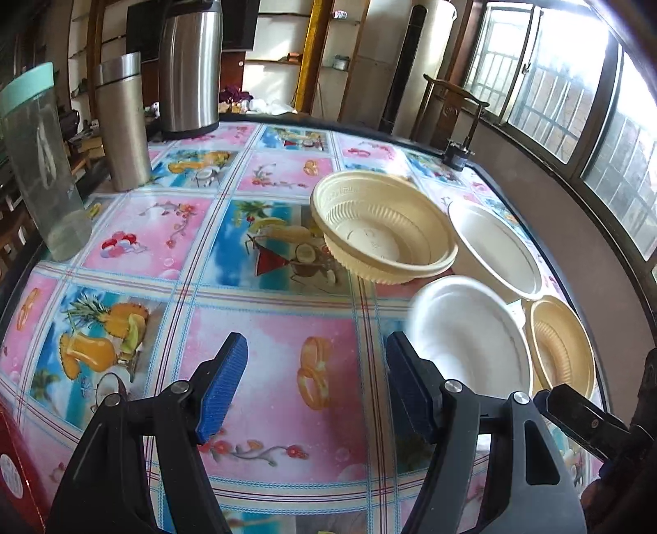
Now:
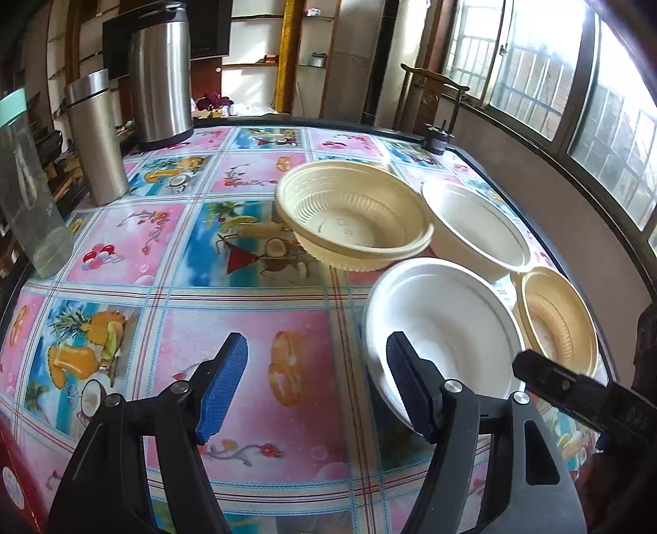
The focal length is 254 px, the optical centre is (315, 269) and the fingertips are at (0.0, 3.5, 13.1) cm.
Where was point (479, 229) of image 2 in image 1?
[495, 250]
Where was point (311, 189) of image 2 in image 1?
[342, 198]
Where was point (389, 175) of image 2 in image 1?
[416, 191]
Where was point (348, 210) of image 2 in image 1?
[375, 222]
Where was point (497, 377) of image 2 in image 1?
[504, 389]
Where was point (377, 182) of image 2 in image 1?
[405, 197]
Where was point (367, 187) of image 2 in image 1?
[395, 201]
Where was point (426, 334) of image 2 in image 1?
[444, 349]
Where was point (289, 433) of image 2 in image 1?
[315, 435]
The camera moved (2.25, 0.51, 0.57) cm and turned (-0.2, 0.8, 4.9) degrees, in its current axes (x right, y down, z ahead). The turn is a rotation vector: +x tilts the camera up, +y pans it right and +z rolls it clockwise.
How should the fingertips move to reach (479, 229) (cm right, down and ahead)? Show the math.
Match in image 1: (495, 250)
Lens distortion: too large to triangulate
Depth by eye ≈ 27.0 cm
Right of the camera ≈ 20.8 cm
Down from the camera ≈ -5.1 cm
From the fingertips = (right, down, depth) - fingertips = (20.8, -5.1, 27.0) - (0.0, 3.5, 13.1) = (20.8, -8.6, 13.9) cm
If I closed now, would that point be between the fingertips? no
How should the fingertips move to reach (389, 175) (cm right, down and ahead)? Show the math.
Match in image 1: (416, 191)
Lens distortion: too large to triangulate
Depth by eye ≈ 25.3 cm
Right of the camera ≈ 7.9 cm
Down from the camera ≈ -10.2 cm
From the fingertips = (right, down, depth) - fingertips = (7.9, -10.2, 25.3) - (0.0, 3.5, 13.1) = (7.9, -13.7, 12.2) cm
If I closed now, would that point be between the fingertips? no
